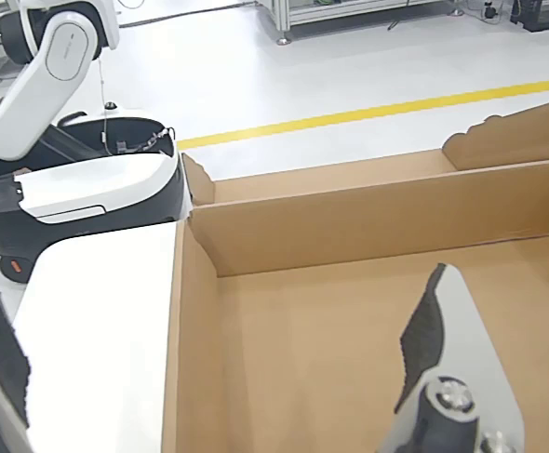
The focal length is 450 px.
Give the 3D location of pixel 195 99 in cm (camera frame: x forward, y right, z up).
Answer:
(243.9, -43.0, 70.4)

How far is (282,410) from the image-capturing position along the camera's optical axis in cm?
28.9

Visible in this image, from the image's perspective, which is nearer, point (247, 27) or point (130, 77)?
point (130, 77)

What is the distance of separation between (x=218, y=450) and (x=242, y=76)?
8.408 feet

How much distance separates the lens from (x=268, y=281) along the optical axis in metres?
0.382

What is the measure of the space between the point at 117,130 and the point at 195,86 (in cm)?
111.9

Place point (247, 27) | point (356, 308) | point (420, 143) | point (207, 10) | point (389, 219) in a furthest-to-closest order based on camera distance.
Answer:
1. point (207, 10)
2. point (247, 27)
3. point (420, 143)
4. point (389, 219)
5. point (356, 308)

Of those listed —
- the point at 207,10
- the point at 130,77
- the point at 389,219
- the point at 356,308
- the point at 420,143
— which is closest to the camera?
the point at 356,308

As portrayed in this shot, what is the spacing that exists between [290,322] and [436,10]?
3.334m

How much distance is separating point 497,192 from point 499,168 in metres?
0.019

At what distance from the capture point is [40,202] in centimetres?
120.2

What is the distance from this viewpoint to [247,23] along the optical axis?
3.325 meters

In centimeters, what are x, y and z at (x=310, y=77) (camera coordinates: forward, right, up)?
(250.7, 19.1, 80.9)

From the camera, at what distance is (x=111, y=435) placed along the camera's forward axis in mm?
286

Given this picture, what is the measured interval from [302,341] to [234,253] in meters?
0.096

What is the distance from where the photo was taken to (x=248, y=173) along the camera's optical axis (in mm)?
1854

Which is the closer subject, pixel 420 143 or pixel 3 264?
pixel 3 264

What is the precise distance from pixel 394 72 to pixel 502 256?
228.6 cm

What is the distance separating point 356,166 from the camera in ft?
2.077

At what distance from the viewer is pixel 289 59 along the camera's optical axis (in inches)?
107.70

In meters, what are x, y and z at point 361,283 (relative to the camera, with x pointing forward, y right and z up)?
(0.375, 0.070, -0.046)

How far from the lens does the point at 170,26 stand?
11.273 ft

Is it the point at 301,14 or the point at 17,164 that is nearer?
the point at 17,164
